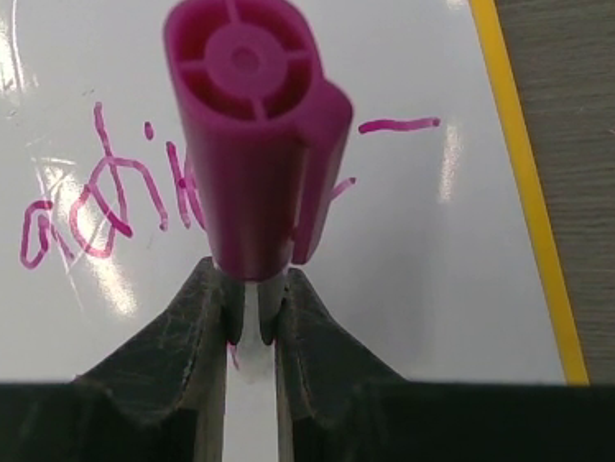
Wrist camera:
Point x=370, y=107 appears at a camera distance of 173 millimeters.
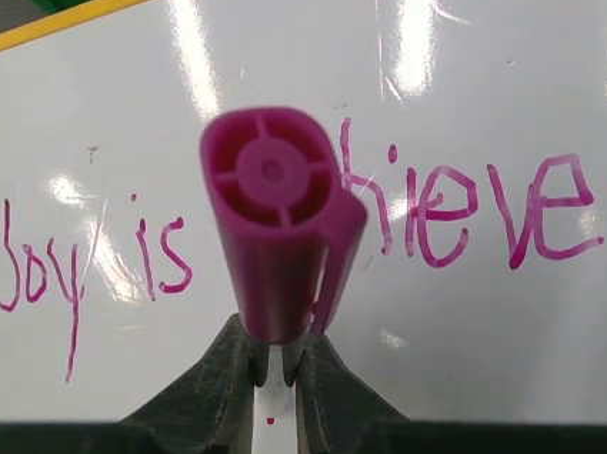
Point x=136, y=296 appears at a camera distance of 210 millimeters.
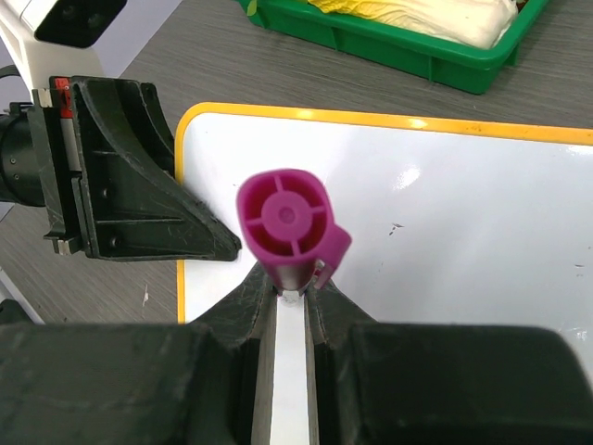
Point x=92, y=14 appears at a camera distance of 191 millimeters.
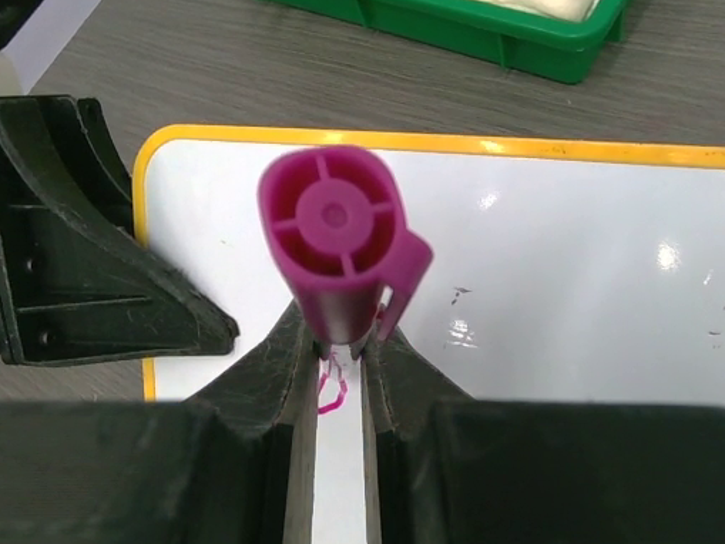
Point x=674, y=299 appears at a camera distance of 156 millimeters.
